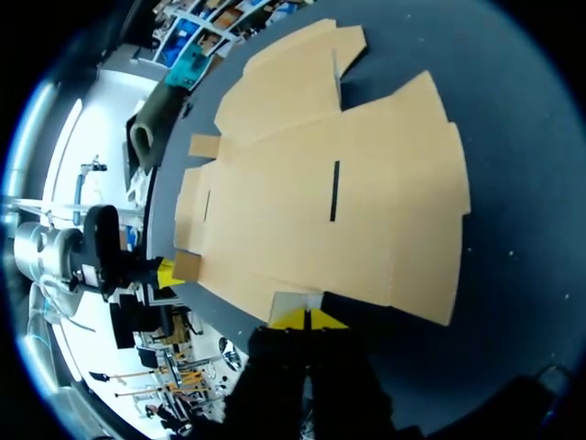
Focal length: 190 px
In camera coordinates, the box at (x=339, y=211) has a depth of 12.5cm.
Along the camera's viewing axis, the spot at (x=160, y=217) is 43.8cm out.
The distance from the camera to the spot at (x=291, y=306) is 10.4cm.
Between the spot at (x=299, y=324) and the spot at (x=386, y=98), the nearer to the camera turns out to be the spot at (x=299, y=324).
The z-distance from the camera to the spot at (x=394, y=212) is 10.3cm.
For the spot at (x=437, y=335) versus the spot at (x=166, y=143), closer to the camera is the spot at (x=437, y=335).
